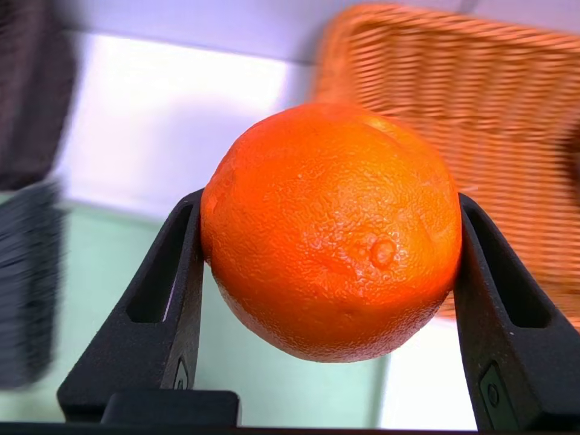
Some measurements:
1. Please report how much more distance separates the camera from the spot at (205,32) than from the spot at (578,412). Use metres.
0.276 m.
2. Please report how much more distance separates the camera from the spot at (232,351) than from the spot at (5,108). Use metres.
0.062 m.
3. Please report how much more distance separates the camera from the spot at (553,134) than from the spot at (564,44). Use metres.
0.061 m.
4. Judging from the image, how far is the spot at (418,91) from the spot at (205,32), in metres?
0.186 m.
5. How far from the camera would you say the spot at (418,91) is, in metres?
0.314 m.
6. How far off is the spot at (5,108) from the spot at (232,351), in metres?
0.224 m.
